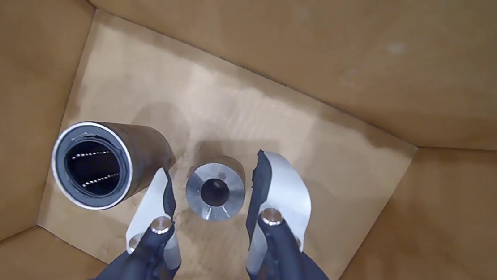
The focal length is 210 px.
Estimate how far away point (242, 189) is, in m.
0.131
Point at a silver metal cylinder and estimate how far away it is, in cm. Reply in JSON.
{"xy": [99, 163], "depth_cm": 13.3}
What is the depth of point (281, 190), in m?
0.087
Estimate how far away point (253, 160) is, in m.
0.174
